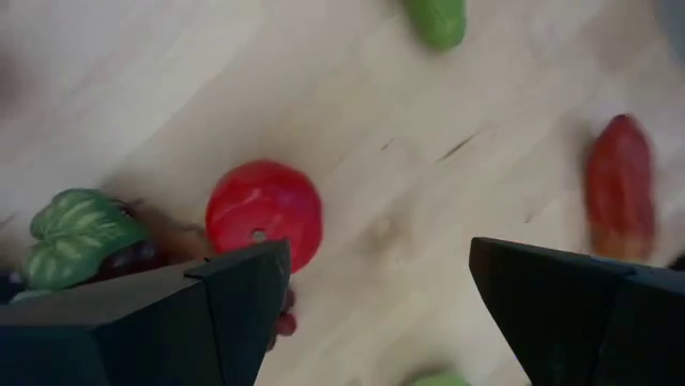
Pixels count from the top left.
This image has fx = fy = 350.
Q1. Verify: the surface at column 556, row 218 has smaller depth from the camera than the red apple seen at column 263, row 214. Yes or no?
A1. No.

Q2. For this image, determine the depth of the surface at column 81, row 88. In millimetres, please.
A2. 198 millimetres.

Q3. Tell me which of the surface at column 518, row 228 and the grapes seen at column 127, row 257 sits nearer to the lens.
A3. The grapes seen at column 127, row 257 is closest.

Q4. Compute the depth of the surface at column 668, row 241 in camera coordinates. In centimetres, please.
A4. The camera is 31.6 centimetres from the surface at column 668, row 241.

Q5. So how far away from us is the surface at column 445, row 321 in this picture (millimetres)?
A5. Roughly 291 millimetres from the viewpoint.

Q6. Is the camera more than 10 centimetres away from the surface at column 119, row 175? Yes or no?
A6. Yes.

